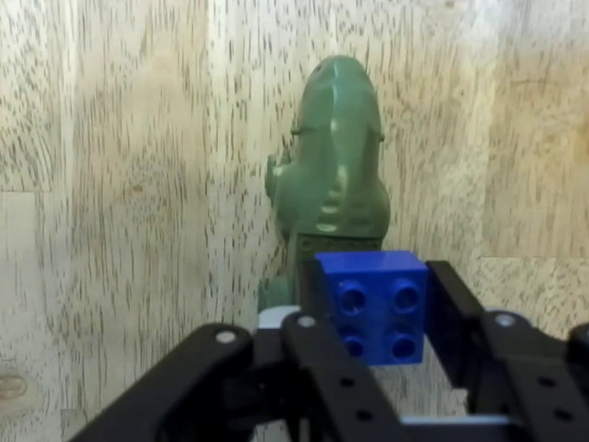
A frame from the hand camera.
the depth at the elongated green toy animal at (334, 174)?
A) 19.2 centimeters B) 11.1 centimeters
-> A) 19.2 centimeters
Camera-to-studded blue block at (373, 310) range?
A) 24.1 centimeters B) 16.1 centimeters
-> B) 16.1 centimeters
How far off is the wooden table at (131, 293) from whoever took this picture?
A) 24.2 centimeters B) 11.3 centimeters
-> A) 24.2 centimeters
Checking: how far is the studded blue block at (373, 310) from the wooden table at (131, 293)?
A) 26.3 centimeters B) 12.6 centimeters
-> B) 12.6 centimeters
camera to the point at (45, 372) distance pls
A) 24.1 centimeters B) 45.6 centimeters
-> A) 24.1 centimeters
